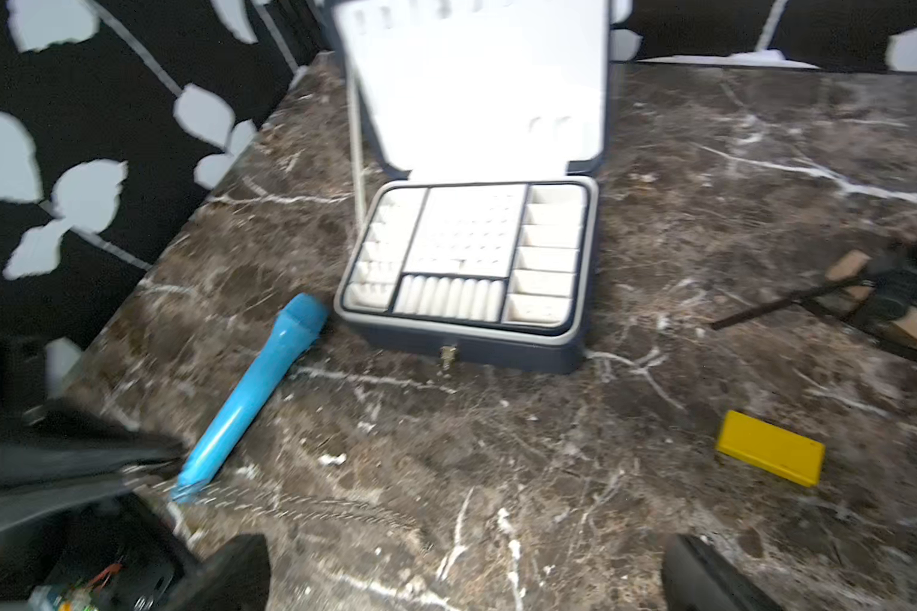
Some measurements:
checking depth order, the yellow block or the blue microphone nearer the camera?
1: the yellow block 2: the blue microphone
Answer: 1
